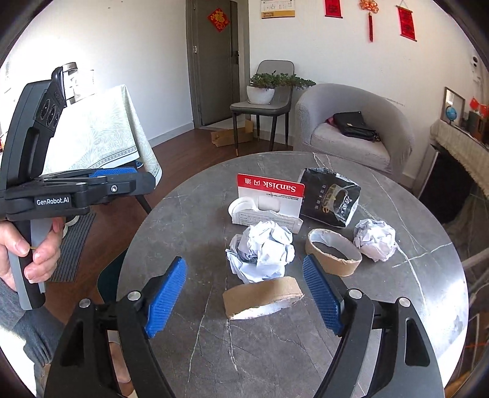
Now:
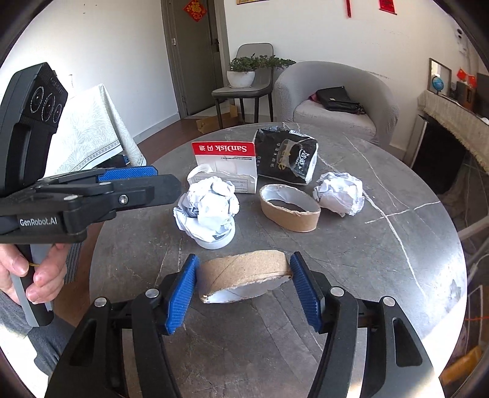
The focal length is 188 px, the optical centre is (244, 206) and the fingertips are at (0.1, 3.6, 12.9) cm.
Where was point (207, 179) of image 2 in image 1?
[264, 224]
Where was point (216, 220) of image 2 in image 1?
[274, 267]
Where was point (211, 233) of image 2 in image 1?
[262, 277]
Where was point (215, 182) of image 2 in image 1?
[273, 228]
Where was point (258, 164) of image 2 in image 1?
[301, 204]
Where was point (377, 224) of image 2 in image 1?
[402, 268]
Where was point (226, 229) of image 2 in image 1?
[278, 274]
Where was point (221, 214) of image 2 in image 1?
[280, 262]
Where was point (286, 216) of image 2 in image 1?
[330, 262]
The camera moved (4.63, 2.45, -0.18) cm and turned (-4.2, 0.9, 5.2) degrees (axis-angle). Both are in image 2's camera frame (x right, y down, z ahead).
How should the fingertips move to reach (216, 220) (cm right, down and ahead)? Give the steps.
In image 1: (274, 267)
Lens distortion: small
With the camera's turn undone = (274, 267) rotated by (4.2, -0.9, -5.2) degrees = (275, 249)
Parallax in x = 275 - 216 = 59 px
Pixels from centre = 275 - 244 = 31 px
Depth = (focal length * move right - pixels from centre * move ahead) / parallax = (188 * 4.63 - 31 * (-0.18)) / 59 = (870.44 - (-5.58)) / 59 = 876.02 / 59 = 14.8 cm
Right of the camera = (x - centre x) * depth / focal length = (216 - 244) * 14.8 / 188 = -2.2 cm
Down from the camera = (y - centre y) * depth / focal length = (220 - 206) * 14.8 / 188 = 1.1 cm
Offset = (right, down, depth) - fingertips = (-2.2, 1.1, 14.8) - (0.1, 3.6, 12.9) = (-2.3, -2.5, 1.9) cm
Would the fingertips close on that exact spot? no
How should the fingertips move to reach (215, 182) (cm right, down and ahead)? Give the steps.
In image 1: (273, 228)
Lens distortion: small
With the camera's turn undone = (273, 228) rotated by (4.2, -0.9, -5.2) degrees = (271, 212)
Parallax in x = 271 - 215 = 56 px
Pixels from centre = 271 - 244 = 27 px
Depth = (focal length * move right - pixels from centre * move ahead) / parallax = (188 * 4.63 - 27 * (-0.18)) / 56 = (870.44 - (-4.86)) / 56 = 875.3 / 56 = 15.6 cm
Right of the camera = (x - centre x) * depth / focal length = (215 - 244) * 15.6 / 188 = -2.4 cm
Down from the camera = (y - centre y) * depth / focal length = (182 - 206) * 15.6 / 188 = -2.0 cm
Offset = (right, down, depth) - fingertips = (-2.4, -2.0, 15.6) - (0.1, 3.6, 12.9) = (-2.5, -5.6, 2.7) cm
Would the fingertips close on that exact spot? no
